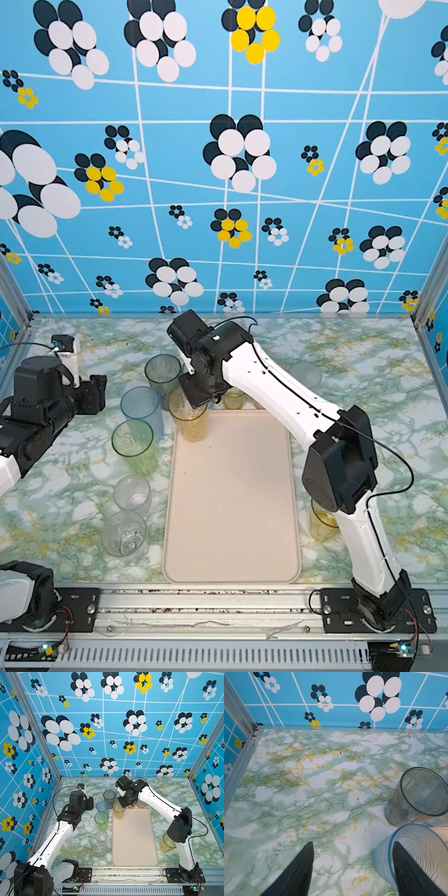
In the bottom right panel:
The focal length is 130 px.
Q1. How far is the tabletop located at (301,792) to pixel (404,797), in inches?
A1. 10.3 in

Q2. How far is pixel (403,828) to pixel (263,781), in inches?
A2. 14.4 in

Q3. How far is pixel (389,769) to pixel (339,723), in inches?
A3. 10.4 in

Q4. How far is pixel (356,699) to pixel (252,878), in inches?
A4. 20.1 in

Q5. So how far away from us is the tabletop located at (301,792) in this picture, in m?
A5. 0.356 m

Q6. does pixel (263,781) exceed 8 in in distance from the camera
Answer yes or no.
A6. yes

